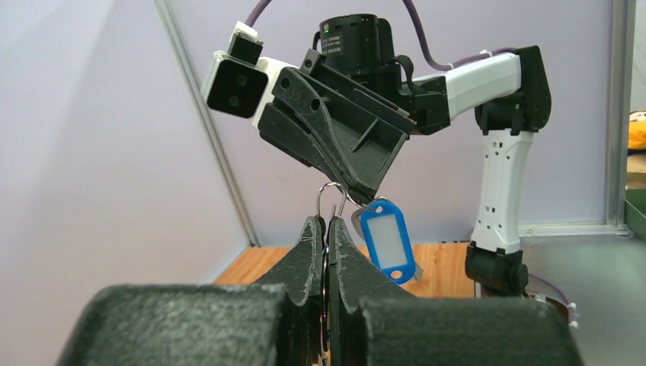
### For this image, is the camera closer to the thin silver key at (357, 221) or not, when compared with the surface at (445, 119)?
Yes

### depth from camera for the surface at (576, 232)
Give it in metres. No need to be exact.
0.75 m

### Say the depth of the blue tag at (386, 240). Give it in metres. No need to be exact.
0.16 m

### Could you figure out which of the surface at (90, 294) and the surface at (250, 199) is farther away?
The surface at (250, 199)

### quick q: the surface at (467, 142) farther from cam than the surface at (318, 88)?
Yes

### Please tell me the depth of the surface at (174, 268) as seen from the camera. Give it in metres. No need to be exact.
0.88 m

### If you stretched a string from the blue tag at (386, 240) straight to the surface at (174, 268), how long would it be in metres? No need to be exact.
0.87 m

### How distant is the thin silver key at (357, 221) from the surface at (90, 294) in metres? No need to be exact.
0.76 m

